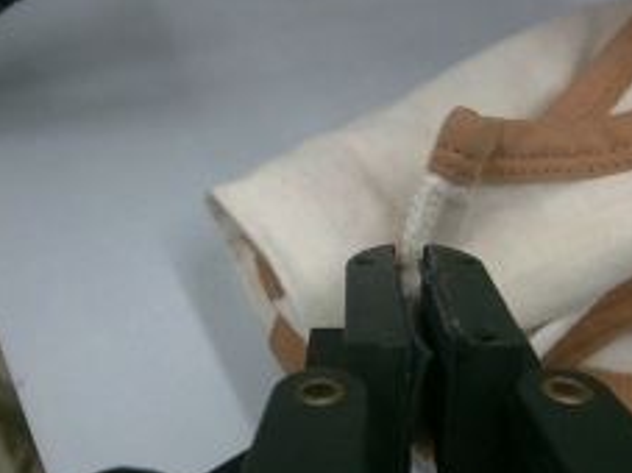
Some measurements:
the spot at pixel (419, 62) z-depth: 0.184 m.
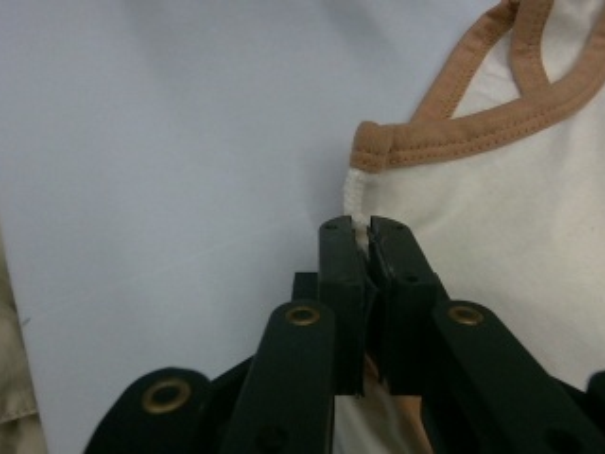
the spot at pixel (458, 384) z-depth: 0.060 m.
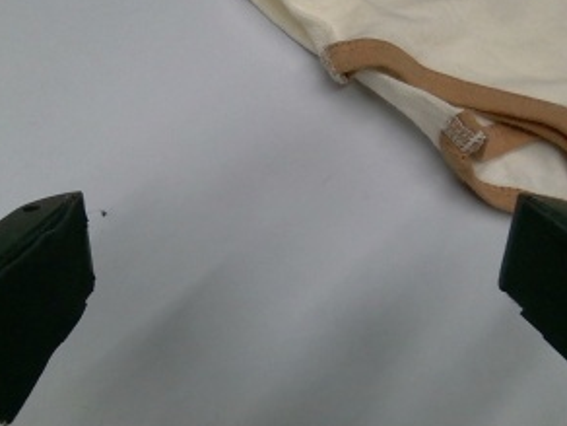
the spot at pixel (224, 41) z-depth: 0.164 m.
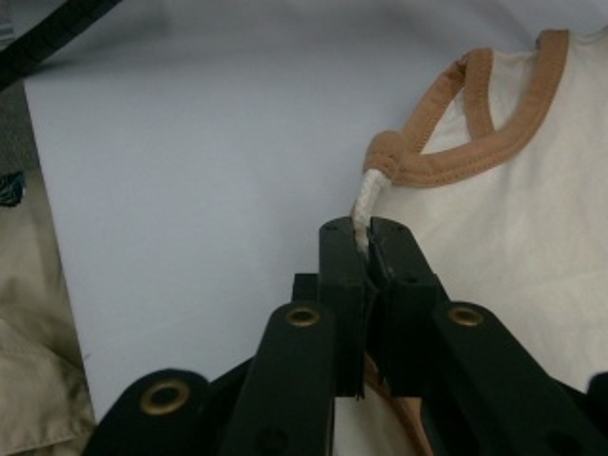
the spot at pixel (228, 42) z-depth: 0.206 m.
